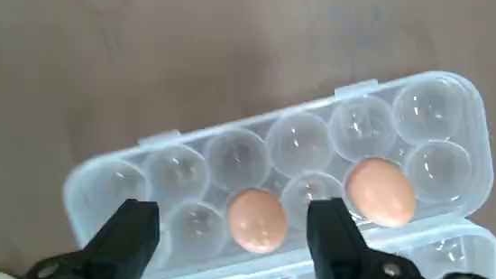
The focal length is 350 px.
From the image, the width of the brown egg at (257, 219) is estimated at 4 cm.
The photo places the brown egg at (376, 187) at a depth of 24 cm.
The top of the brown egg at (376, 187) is 5 cm above the table.
